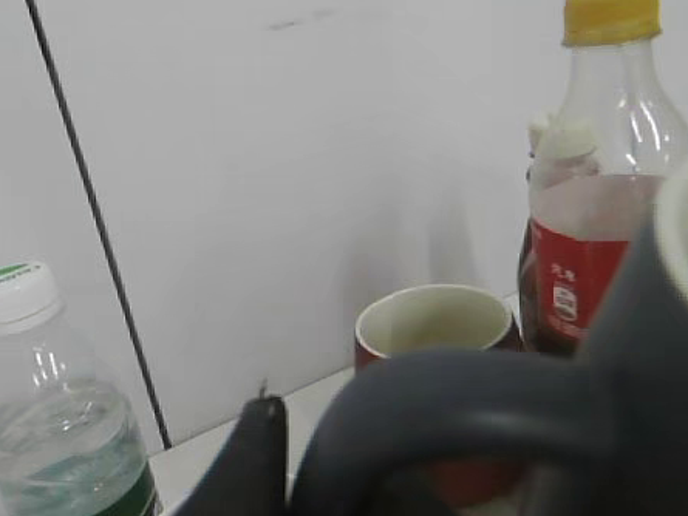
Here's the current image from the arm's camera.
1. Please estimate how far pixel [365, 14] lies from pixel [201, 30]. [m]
That's roughly 0.100 m.
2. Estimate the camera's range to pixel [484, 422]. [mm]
It's roughly 77 mm from the lens.
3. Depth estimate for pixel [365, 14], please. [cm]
44.3 cm or so.
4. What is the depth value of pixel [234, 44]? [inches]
It's 16.1 in away.
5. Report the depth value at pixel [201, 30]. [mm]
It's roughly 398 mm from the lens.
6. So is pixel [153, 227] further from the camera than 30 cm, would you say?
yes
